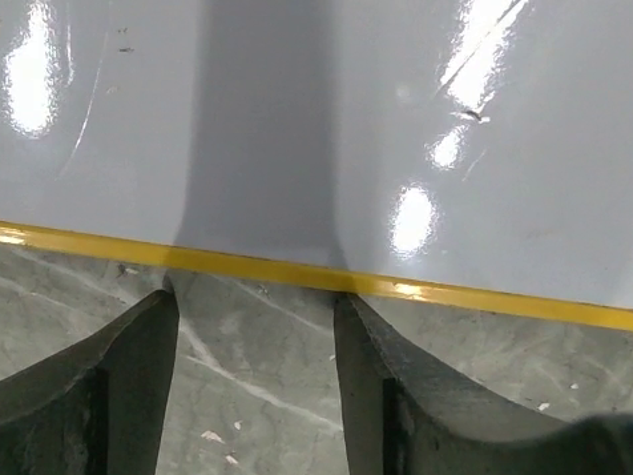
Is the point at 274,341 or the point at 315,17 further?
the point at 274,341

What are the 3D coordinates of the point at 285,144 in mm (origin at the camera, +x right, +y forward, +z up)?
(-7, 126, 21)

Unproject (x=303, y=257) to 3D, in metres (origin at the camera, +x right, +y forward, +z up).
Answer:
(-0.003, 0.144, -0.005)

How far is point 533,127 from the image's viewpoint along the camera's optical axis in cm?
12.8

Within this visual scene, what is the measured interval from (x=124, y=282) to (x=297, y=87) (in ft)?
0.222

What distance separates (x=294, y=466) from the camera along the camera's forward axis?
189 mm

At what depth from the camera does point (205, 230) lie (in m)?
0.138

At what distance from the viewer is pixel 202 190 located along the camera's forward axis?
13.2cm

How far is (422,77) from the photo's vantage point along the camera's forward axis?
0.394 ft

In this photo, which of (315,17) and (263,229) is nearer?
(315,17)

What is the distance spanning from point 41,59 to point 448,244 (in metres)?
0.101

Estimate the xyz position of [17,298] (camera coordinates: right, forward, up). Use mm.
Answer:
(-79, 146, -16)

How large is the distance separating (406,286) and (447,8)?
2.69 inches

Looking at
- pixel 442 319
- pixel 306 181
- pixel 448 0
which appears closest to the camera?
pixel 448 0

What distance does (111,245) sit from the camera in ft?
0.455

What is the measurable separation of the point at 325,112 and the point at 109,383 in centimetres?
6.9

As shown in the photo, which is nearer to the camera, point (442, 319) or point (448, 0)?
point (448, 0)

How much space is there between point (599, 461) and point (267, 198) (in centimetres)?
10.2

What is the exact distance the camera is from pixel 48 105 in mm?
118

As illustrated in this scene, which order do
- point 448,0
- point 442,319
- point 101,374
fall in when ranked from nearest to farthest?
point 101,374 < point 448,0 < point 442,319

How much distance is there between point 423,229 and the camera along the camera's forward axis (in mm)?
141

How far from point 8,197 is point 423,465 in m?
0.111

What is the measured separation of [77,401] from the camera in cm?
8.0
